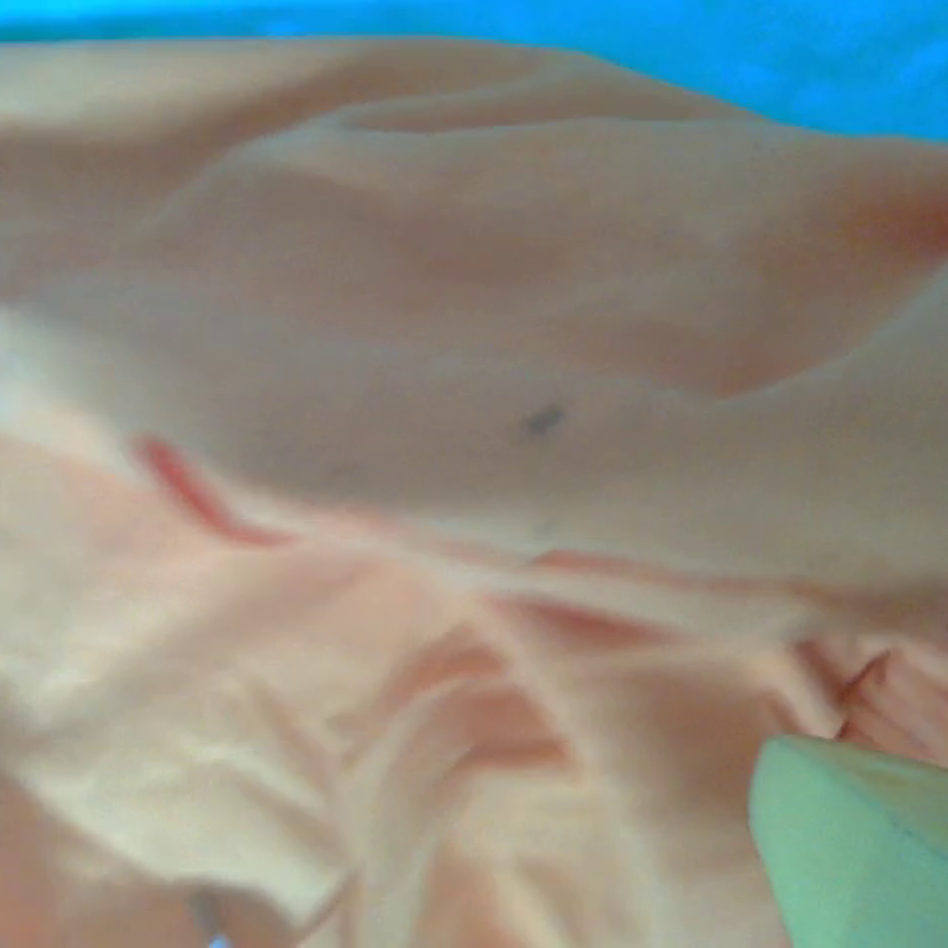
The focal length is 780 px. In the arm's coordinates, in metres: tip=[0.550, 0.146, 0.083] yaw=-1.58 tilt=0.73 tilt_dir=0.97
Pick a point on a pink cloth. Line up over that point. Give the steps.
Pink cloth: at (224, 571)
Where the gripper would land: (539, 673)
Offset right in the image ≈ -0.097 m
Offset up in the image ≈ 0.004 m
Image right, in the arm's axes = (cos(yaw), sin(yaw)) = (cos(-1.58), sin(-1.58)) = (-0.009, -1.000)
Image up, in the arm's axes = (-sin(yaw), cos(yaw)) = (1.000, -0.009)
Move = offset right × image right + offset up × image up = -0.097 × (-0.009, -1.000) + 0.004 × (1.000, -0.009) = (0.005, 0.097) m
New position = tip + move = (0.550, 0.146) + (0.005, 0.097) = (0.555, 0.243) m
Distance to move = √(0.005² + 0.097²) = 0.097 m
Lined up before the move (within 0.02 m)? 0.097 ≥ 0.02, so no
